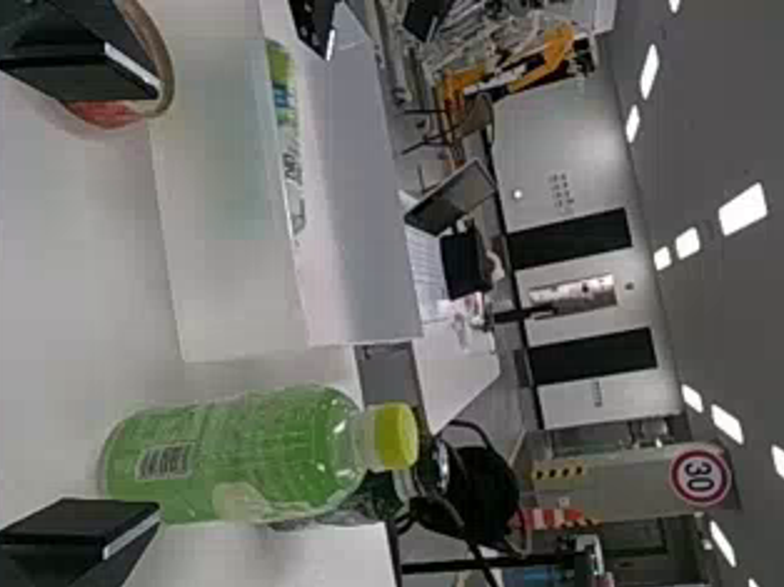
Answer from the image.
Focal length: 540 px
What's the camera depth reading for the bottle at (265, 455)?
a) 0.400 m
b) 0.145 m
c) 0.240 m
c

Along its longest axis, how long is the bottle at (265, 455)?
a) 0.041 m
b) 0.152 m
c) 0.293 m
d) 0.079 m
b

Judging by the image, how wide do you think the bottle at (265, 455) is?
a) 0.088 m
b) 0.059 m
b

